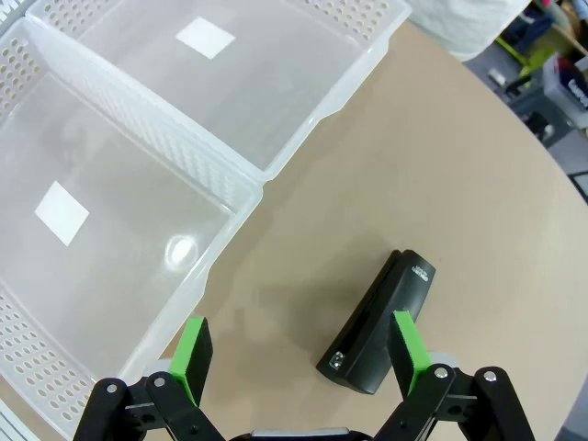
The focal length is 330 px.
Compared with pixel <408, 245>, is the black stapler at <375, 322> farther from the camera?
No

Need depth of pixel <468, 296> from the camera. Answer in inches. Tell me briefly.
11.1 inches, roughly.

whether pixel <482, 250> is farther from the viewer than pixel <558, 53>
No

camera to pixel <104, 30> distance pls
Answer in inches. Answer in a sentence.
It's 10.3 inches away.

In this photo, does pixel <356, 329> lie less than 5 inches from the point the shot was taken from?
No

